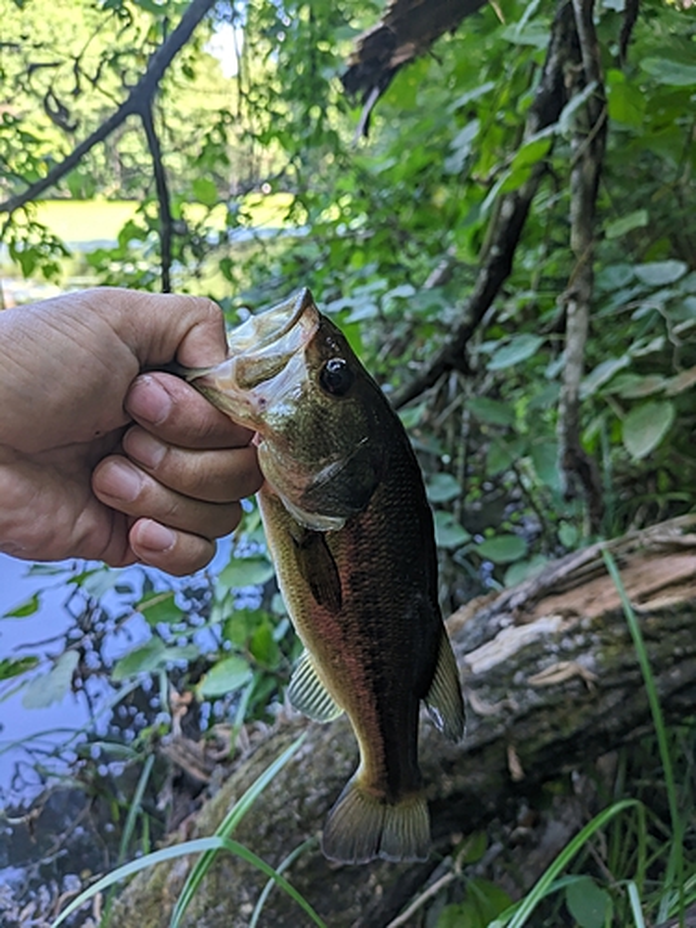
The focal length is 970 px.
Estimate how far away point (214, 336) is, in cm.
65.7
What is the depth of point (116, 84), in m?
0.972
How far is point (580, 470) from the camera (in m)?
1.022
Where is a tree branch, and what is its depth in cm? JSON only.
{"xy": [160, 195], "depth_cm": 99.6}
